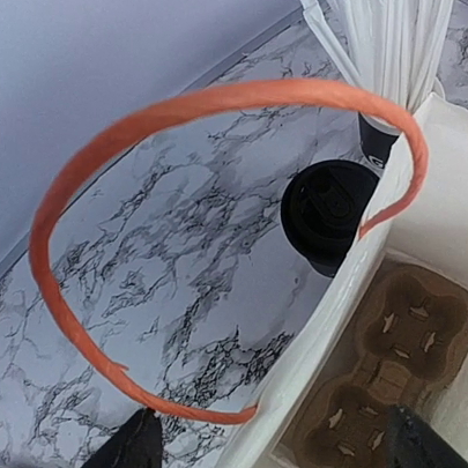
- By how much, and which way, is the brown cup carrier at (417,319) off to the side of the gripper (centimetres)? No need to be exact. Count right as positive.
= 14
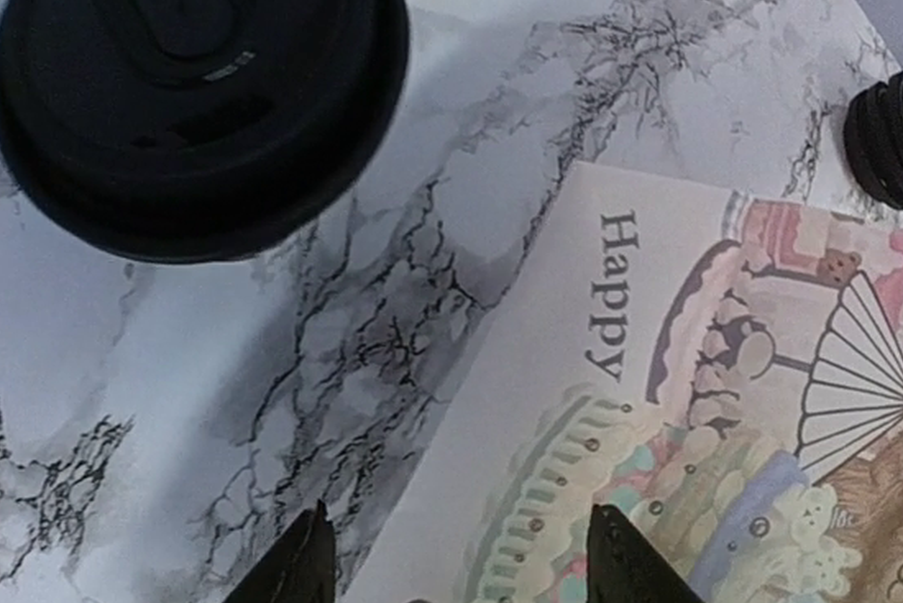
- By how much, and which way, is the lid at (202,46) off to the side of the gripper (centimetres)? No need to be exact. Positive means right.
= -4
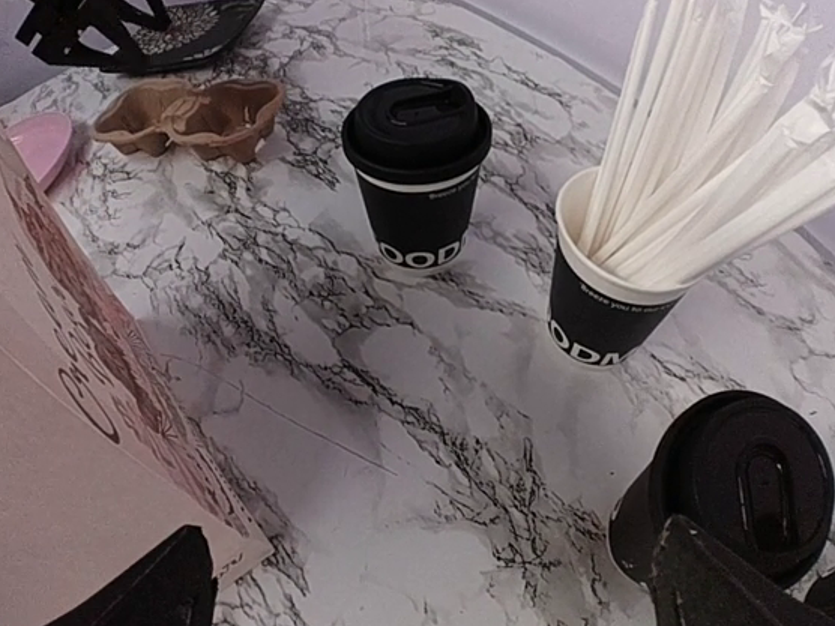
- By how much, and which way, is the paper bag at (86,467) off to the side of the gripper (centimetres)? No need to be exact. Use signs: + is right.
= -9
